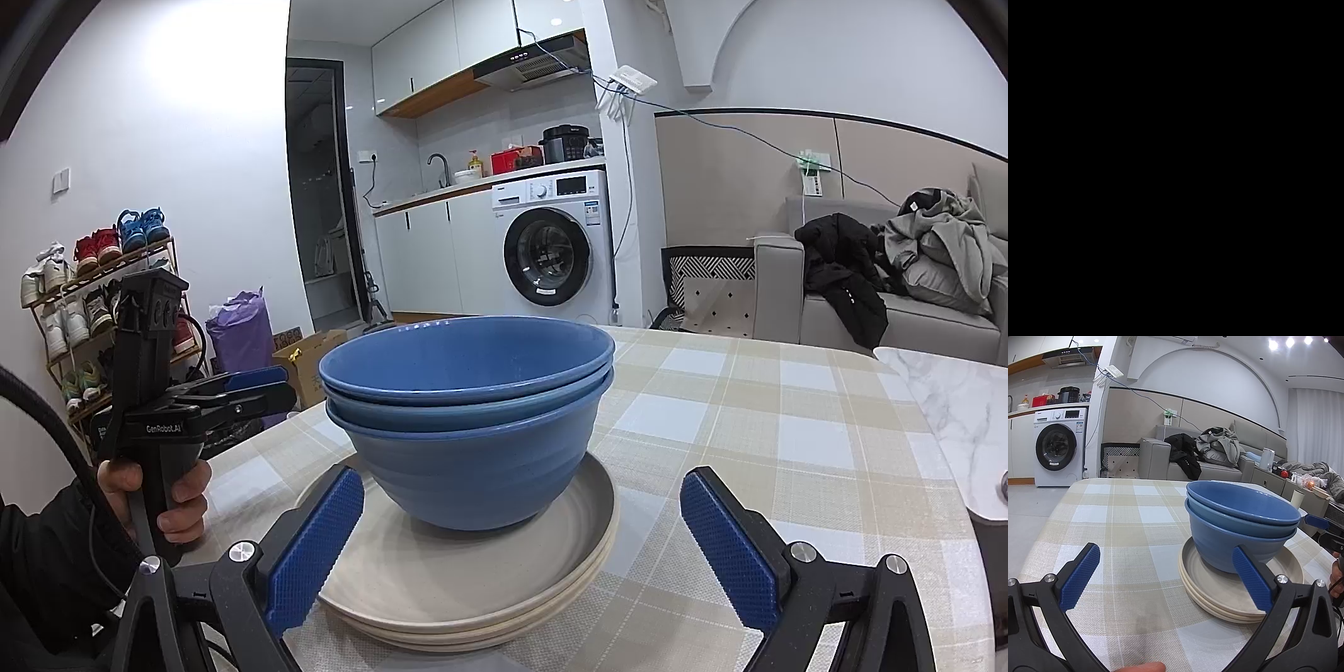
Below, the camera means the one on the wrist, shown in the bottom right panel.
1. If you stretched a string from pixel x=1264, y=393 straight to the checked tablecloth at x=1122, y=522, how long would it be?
439cm
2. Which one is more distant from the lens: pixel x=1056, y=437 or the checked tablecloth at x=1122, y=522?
Pixel x=1056, y=437
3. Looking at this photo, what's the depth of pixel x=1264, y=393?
277cm
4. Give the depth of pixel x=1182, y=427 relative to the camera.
245cm
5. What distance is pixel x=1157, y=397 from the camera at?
209cm
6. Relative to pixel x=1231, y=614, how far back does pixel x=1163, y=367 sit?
173cm
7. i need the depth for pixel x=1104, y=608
17cm
